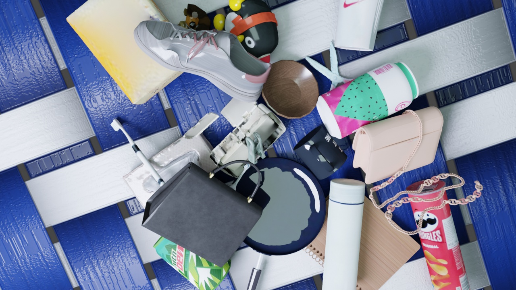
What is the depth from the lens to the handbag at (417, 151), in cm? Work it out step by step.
Edges: (359, 127), (418, 233)
True size parallel to the image plane ≈ 21.0 cm
Size in pixels = sqrt((418 - 359)^2 + (233 - 127)^2) = 121 px
Focal length ≈ 370 px
Distance = focal length * true size / size in pixels = 370 * 21.0 / 121 = 64.2 cm
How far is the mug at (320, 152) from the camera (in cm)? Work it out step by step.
Edges: (306, 135), (335, 172)
True size parallel to the image plane ≈ 8.9 cm
Size in pixels = sqrt((335 - 306)^2 + (172 - 135)^2) = 47 px
Distance = focal length * true size / size in pixels = 370 * 8.9 / 47 = 70.1 cm
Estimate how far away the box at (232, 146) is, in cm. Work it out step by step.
Edges: (265, 105), (213, 162)
True size parallel to the image plane ≈ 14.2 cm
Size in pixels = sqrt((265 - 213)^2 + (162 - 105)^2) = 77 px
Distance = focal length * true size / size in pixels = 370 * 14.2 / 77 = 68.2 cm
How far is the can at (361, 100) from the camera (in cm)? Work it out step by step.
Edges: (322, 120), (414, 76)
True size parallel to the image plane ≈ 18.7 cm
Size in pixels = sqrt((414 - 322)^2 + (120 - 76)^2) = 102 px
Distance = focal length * true size / size in pixels = 370 * 18.7 / 102 = 67.8 cm
